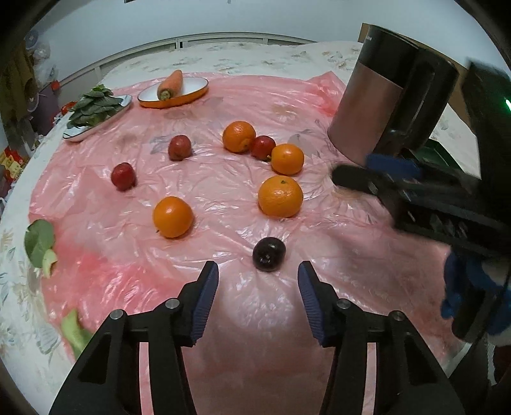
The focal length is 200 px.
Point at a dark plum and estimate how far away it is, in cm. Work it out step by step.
Position in the image: (269, 254)
Edges: (269, 237), (269, 272)
Span in pixels = 272 - 237 = 35 px
Real span ≈ 2.8 cm
Distance from the camera = focal length × real span / span in pixels = 200 × 2.8 / 35 = 16.0 cm
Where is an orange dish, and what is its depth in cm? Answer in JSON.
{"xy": [193, 95], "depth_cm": 34.3}
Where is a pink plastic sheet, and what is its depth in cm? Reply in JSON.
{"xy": [224, 319], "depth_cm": 12.5}
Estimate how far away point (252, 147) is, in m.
0.245
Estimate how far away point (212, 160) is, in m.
0.237
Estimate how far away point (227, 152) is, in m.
0.252
